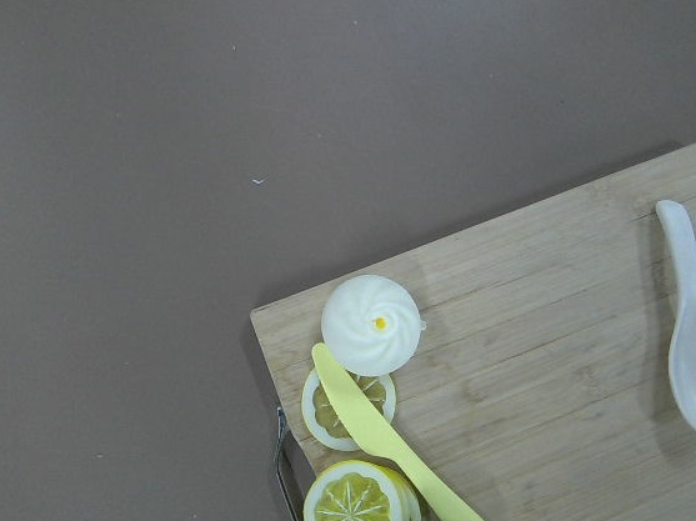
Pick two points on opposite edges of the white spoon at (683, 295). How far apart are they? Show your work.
Real size ≈ 14.1 cm
Endpoints: (676, 203), (694, 427)
Apparent size = √((694 - 676)² + (427 - 203)²) = 225 px
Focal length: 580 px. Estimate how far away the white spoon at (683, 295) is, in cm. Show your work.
Depth = focal length · real size / apparent size = 580 · 14.1 / 225 = 36.3 cm
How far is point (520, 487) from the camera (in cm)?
35.8
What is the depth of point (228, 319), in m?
0.376
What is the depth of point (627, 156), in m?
0.406
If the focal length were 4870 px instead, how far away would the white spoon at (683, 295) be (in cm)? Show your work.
Depth = focal length · real size / apparent size = 4870 · 14.1 / 225 = 305.2 cm
